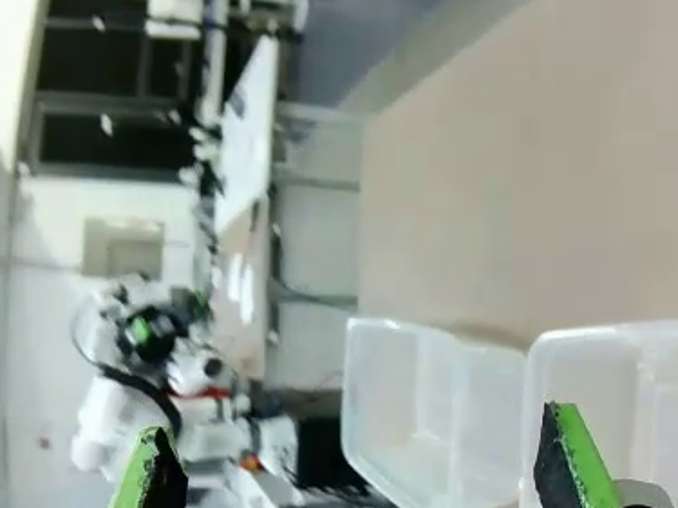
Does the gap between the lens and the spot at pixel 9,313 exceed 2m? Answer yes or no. Yes.
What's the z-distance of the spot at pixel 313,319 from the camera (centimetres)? 318.5
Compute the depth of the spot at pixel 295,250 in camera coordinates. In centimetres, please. 325.1
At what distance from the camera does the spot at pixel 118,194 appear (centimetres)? 458.2
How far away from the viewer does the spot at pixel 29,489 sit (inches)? 175.4
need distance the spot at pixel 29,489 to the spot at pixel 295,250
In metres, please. 3.080
